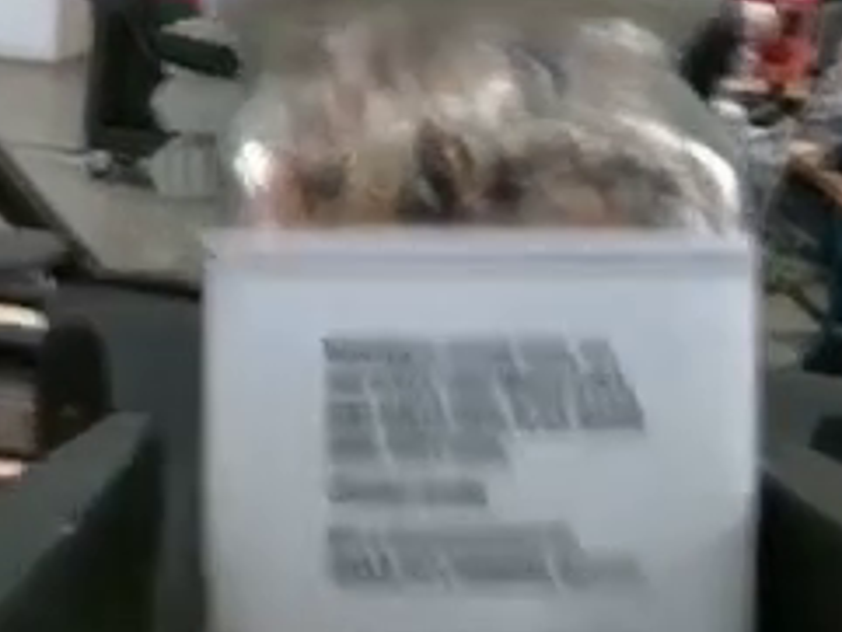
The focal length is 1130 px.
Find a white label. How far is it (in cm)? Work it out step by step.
Pixel: (483, 389)
Opposite edges: (207, 558), (752, 558)
Apparent size = 752 - 207 = 545 px
Real size ≈ 4.0 cm
Distance = focal length × real size / apparent size = 1130 × 4.0 / 545 = 8.3 cm
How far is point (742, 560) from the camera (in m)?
0.082
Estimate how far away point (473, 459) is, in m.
0.080
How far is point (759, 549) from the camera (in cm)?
8.9
